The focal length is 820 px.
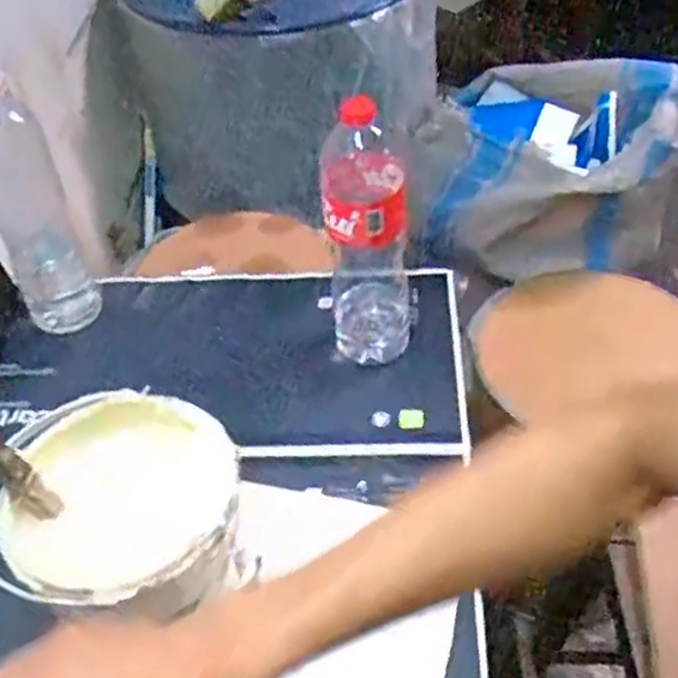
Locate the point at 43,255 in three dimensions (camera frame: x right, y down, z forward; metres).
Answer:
(-0.384, -0.109, 1.075)

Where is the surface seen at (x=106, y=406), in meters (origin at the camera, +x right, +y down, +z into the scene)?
(-0.202, 0.058, 0.717)

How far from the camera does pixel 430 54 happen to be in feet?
5.142

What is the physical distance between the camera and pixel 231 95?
1.647 meters

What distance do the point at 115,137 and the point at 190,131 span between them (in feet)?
0.550

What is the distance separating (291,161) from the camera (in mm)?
1701

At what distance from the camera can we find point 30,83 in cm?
147.6

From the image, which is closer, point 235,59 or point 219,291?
point 219,291

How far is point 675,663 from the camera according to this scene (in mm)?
1079

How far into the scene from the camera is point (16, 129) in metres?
0.896

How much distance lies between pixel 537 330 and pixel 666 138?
1.317ft

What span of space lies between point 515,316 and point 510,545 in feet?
3.763

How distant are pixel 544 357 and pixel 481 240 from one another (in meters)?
0.250

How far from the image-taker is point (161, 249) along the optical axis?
154.4cm

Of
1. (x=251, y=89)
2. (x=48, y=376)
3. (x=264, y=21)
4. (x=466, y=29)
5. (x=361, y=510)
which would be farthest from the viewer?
(x=466, y=29)

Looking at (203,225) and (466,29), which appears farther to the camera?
(466,29)

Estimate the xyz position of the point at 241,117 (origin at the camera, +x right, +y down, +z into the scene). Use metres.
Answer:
(-0.197, -0.450, 1.672)

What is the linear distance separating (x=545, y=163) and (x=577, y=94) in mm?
281

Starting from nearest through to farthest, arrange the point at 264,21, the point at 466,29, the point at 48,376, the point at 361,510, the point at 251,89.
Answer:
the point at 361,510 → the point at 48,376 → the point at 264,21 → the point at 251,89 → the point at 466,29

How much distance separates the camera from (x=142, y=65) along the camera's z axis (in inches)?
67.57

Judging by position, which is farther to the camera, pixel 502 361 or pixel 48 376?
pixel 502 361

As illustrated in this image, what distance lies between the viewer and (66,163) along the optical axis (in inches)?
62.65

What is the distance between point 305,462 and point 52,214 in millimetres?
414
